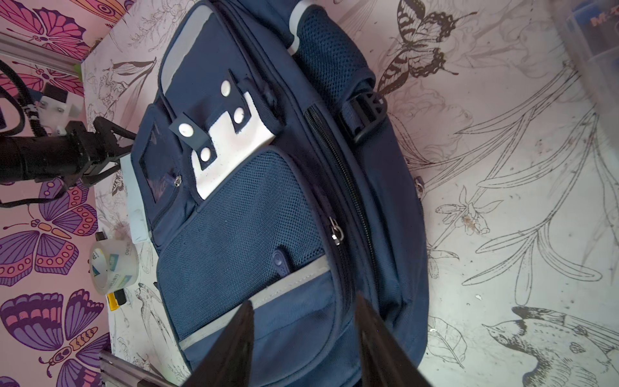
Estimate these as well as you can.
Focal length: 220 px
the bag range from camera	17 cm
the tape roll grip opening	10 cm
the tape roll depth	43 cm
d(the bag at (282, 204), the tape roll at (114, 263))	47 cm
